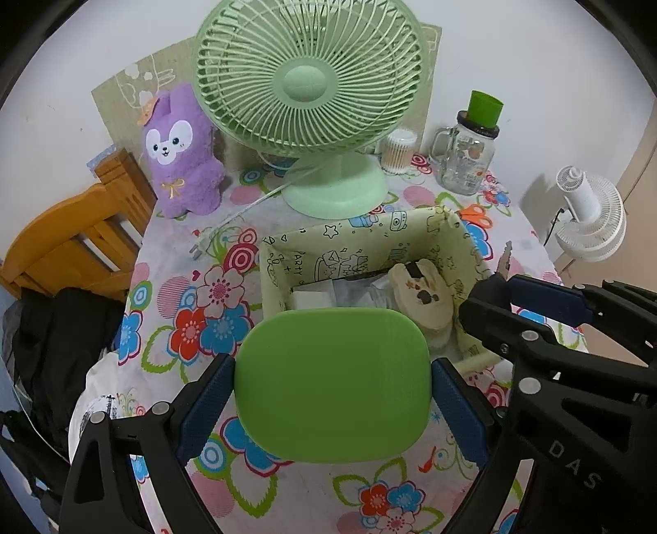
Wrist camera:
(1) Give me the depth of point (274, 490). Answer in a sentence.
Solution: The distance between the lens and point (274, 490) is 18.9 cm.
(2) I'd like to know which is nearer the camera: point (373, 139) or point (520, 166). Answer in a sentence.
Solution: Looking at point (373, 139) and point (520, 166), the camera sits closer to point (373, 139).
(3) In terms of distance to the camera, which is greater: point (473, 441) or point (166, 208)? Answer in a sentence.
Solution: Comparing point (473, 441) with point (166, 208), the object at greater depth is point (166, 208).
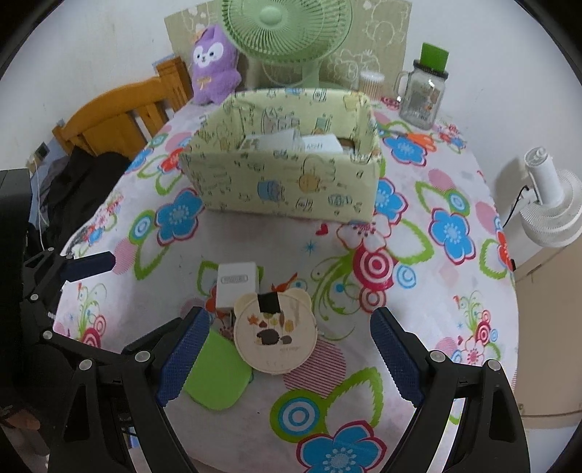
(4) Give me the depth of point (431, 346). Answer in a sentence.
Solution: The distance between the lens and point (431, 346) is 18.0 cm.
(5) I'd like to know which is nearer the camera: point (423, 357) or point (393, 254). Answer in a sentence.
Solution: Looking at point (423, 357) and point (393, 254), the camera sits closer to point (423, 357).
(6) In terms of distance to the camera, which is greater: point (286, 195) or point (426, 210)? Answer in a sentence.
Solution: Comparing point (286, 195) with point (426, 210), the object at greater depth is point (426, 210).
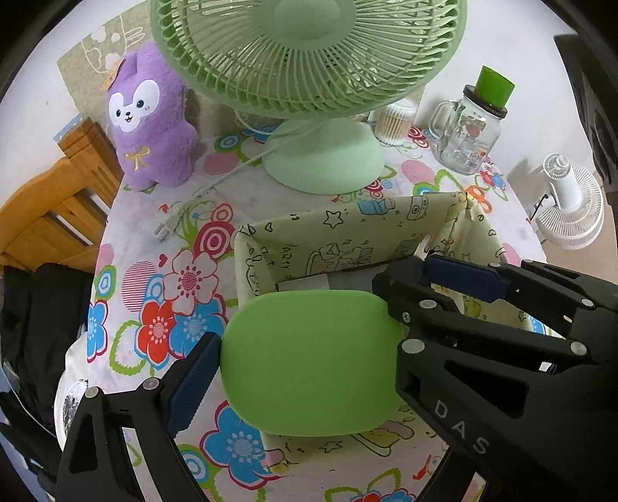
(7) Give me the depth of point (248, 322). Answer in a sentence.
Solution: The distance between the lens and point (248, 322) is 10.8 cm.
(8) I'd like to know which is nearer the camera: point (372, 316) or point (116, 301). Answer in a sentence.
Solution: Looking at point (372, 316) and point (116, 301), the camera sits closer to point (372, 316).
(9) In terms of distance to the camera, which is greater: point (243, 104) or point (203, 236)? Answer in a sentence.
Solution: Comparing point (243, 104) with point (203, 236), the object at greater depth is point (203, 236).
